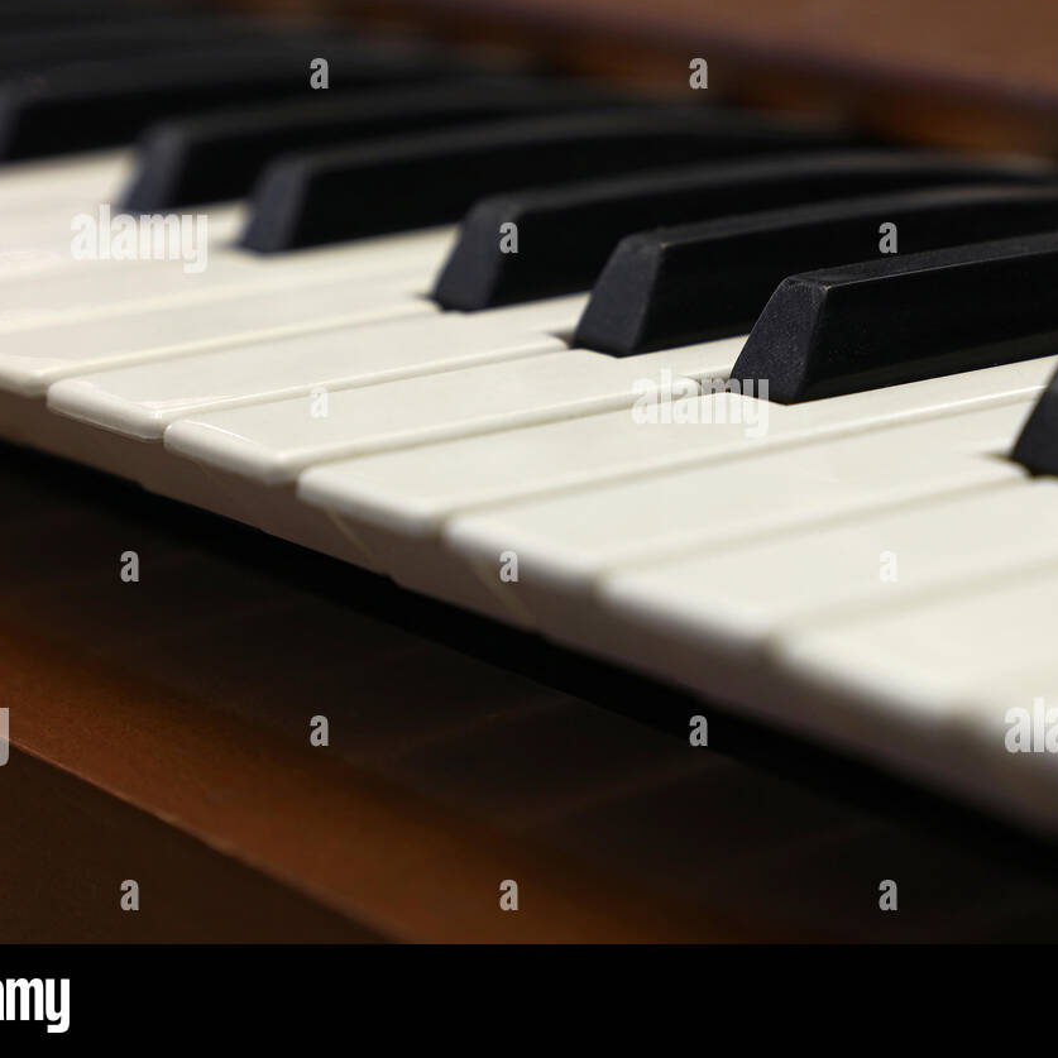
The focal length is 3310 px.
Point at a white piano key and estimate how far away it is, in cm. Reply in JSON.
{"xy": [606, 458], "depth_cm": 31.6}
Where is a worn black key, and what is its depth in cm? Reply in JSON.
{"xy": [1024, 300], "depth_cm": 35.8}
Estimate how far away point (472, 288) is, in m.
0.388
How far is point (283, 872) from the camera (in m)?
0.308
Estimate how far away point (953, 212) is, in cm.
38.7
